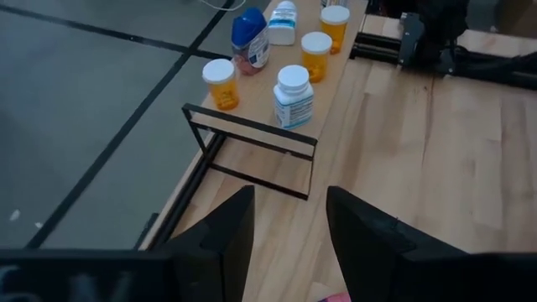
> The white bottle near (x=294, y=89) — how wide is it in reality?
4.9cm.
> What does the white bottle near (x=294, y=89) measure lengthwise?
8.7cm.
